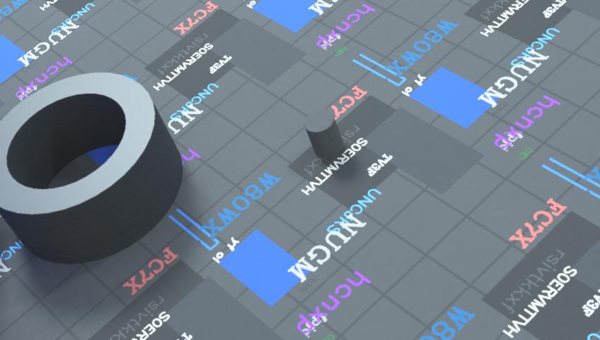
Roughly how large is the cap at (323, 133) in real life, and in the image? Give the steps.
Physical span ≈ 2.8 cm
Endpoints: (315, 111), (332, 156)
Span in the image = sqrt((332 - 315)^2 + (156 - 111)^2) = 48 px
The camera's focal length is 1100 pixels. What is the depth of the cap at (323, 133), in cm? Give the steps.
Distance = focal length * physical span / span in the image = 1100 * 2.8 / 48 = 64.2 cm
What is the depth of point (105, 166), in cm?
62.9
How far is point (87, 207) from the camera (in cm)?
61.8
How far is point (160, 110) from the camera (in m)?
0.721
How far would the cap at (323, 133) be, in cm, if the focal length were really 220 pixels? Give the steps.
Distance = focal length * physical span / span in the image = 220 * 2.8 / 48 = 12.8 cm
